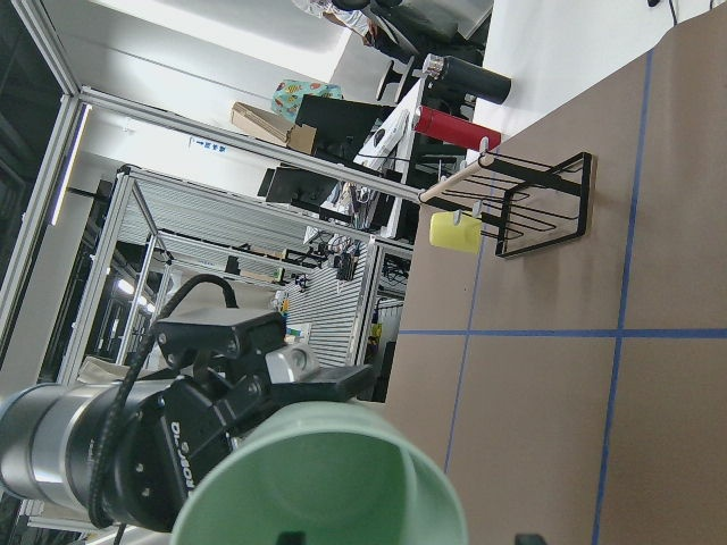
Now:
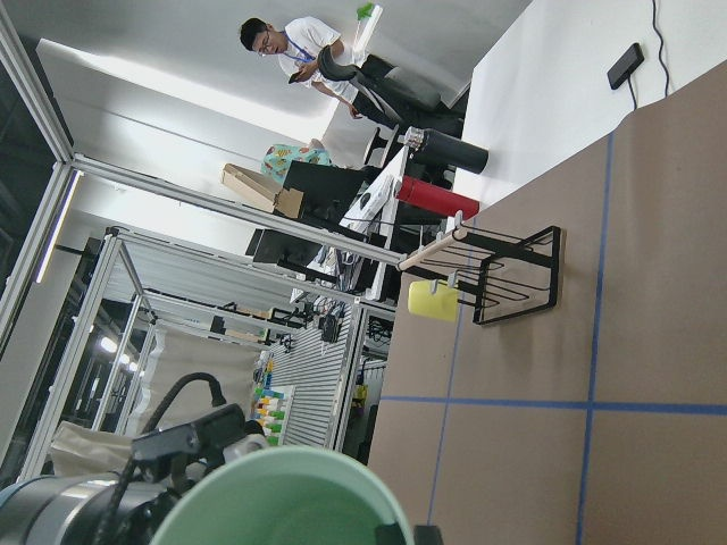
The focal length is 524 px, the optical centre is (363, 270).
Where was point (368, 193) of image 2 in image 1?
[382, 129]
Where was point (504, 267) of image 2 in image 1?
[530, 197]
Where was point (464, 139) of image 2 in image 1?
[485, 67]
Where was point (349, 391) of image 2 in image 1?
[365, 328]
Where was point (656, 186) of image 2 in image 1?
[699, 105]
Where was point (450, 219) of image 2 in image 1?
[470, 152]
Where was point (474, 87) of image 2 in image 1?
[496, 12]
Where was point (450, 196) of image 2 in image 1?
[470, 128]
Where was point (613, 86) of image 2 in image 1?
[651, 3]
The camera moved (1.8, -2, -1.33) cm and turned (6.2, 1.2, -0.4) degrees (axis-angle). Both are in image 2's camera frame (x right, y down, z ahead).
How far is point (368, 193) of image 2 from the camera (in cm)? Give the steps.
Match in image 1: (382, 129)
Lens distortion: small
With the camera's turn undone = (382, 129) rotated by (-6.2, -1.2, 0.4) degrees = (371, 188)
Disparity in y = 188 − 193 = -5 px, too small to triangulate
Depth ≈ 265.1 cm
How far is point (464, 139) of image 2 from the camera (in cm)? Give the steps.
Match in image 1: (485, 67)
Lens distortion: small
With the camera's turn undone = (485, 67) rotated by (-6.2, -1.2, 0.4) degrees = (471, 131)
Disparity in y = 131 − 139 = -8 px, too small to triangulate
Depth ≈ 164.3 cm
